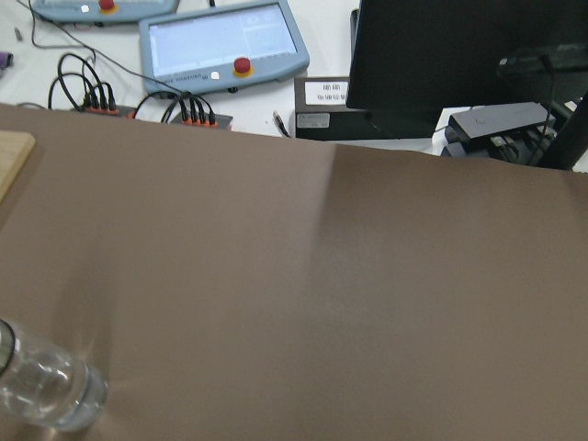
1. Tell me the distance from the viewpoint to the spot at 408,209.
51.1 centimeters
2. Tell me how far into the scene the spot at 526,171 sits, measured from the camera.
54.0 centimeters
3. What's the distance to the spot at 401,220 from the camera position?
50.3 centimeters
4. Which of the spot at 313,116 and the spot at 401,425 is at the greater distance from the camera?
The spot at 313,116
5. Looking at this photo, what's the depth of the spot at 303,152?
55.6 centimeters
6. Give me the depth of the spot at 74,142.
57.0 centimeters
